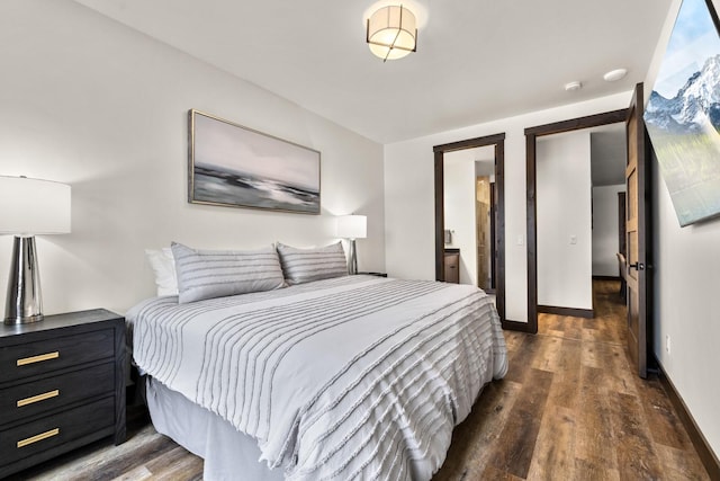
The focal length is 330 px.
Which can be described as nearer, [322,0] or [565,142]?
[322,0]

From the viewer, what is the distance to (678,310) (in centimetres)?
195

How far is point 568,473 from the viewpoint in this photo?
1460 millimetres

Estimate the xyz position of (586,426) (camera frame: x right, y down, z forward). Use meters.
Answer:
(1.25, 1.02, 1.83)

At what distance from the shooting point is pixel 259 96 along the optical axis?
3.00 meters

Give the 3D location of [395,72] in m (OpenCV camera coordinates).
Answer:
(0.30, -1.40, 2.77)

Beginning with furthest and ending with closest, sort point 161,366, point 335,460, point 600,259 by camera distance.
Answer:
point 600,259 → point 161,366 → point 335,460

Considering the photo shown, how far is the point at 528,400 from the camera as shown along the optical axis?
2117 millimetres

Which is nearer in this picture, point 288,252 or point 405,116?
point 288,252

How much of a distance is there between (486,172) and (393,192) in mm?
2778

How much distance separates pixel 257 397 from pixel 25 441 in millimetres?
1197

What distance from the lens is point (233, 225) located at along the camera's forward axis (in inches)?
109

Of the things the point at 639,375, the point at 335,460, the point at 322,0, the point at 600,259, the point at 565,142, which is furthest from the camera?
the point at 600,259

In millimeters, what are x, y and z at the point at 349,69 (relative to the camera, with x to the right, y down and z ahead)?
(-88, -1402, 2715)

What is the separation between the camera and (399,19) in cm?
194

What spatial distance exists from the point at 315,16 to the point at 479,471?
2631 millimetres

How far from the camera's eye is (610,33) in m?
2.25

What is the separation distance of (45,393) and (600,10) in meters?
3.62

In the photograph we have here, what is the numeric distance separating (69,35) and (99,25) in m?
0.20

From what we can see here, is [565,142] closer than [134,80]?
No

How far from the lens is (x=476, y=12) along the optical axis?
2.04 meters

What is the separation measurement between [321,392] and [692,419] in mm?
2001

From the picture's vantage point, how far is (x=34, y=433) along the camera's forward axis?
1.48 meters
